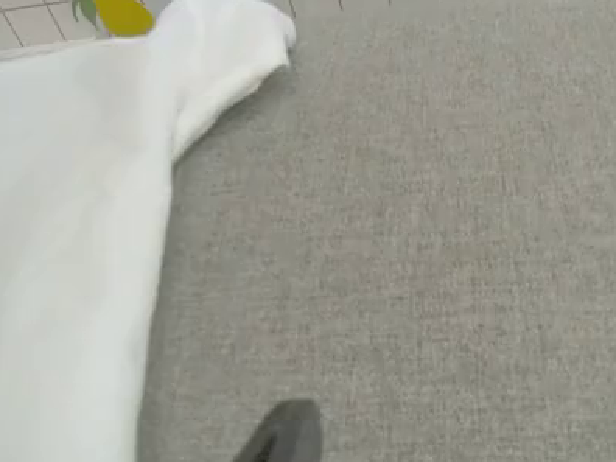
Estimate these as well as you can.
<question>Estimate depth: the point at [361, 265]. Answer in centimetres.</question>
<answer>~17.3 centimetres</answer>
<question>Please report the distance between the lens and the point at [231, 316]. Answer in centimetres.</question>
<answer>~17.0 centimetres</answer>
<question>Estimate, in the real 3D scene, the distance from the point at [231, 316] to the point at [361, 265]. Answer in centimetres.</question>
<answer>~3.0 centimetres</answer>
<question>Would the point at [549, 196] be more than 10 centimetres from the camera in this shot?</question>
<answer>yes</answer>
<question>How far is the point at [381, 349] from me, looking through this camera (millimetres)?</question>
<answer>~152 millimetres</answer>
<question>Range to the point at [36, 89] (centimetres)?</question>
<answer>~28.6 centimetres</answer>
